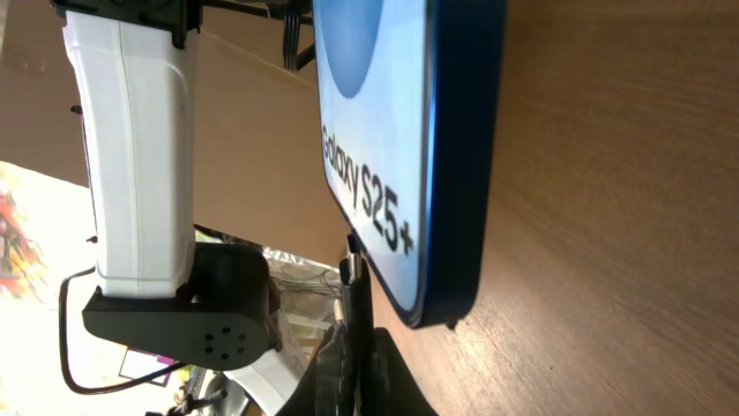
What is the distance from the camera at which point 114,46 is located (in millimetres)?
200

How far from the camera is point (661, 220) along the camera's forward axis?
0.34 metres

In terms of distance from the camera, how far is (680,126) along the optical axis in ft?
1.15

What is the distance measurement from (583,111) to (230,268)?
0.44 m

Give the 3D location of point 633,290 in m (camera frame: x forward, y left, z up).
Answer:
(0.339, -0.244, -0.077)

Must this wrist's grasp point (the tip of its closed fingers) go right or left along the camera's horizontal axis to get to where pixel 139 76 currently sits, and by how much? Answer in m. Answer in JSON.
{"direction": "left", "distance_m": 0.127}

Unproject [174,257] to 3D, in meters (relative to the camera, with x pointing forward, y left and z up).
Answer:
(0.267, 0.137, -0.036)

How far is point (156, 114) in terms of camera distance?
220mm

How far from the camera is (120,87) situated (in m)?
0.21

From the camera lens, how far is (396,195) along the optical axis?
0.161ft

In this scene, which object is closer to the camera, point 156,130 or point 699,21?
point 156,130

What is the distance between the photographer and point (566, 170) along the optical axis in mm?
447

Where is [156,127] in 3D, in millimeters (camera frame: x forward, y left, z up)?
(223, 126, 47)

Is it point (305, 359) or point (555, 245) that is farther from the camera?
point (555, 245)

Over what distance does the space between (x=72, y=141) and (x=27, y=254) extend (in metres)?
1.90

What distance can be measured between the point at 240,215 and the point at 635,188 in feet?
2.42

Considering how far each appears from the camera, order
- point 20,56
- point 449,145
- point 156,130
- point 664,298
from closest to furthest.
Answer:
point 449,145 < point 156,130 < point 664,298 < point 20,56

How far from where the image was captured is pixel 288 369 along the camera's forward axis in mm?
350

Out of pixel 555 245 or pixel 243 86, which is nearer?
pixel 555 245

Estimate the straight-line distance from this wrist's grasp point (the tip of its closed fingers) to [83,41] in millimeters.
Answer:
218

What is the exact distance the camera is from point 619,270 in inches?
14.02

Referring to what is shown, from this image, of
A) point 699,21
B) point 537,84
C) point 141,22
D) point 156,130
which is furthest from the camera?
point 537,84

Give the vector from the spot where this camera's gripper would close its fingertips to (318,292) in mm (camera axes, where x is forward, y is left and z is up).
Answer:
(2423, 322, -544)

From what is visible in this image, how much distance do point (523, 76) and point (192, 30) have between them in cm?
49.7

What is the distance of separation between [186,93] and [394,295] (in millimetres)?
220

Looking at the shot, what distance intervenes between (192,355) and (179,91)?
0.20m

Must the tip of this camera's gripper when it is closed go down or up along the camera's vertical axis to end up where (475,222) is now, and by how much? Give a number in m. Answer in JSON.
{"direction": "up", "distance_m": 0.033}
